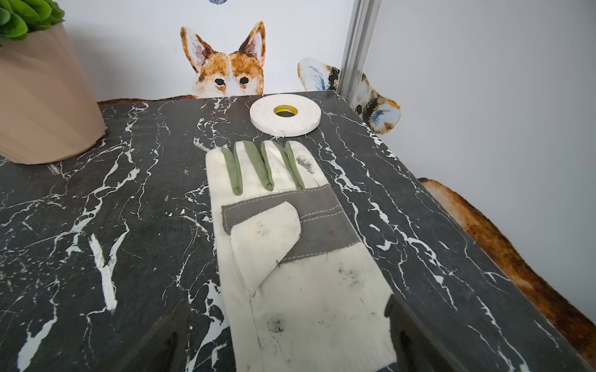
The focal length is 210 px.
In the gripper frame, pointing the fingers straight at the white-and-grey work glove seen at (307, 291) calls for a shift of 0.014 m right and 0.058 m down.
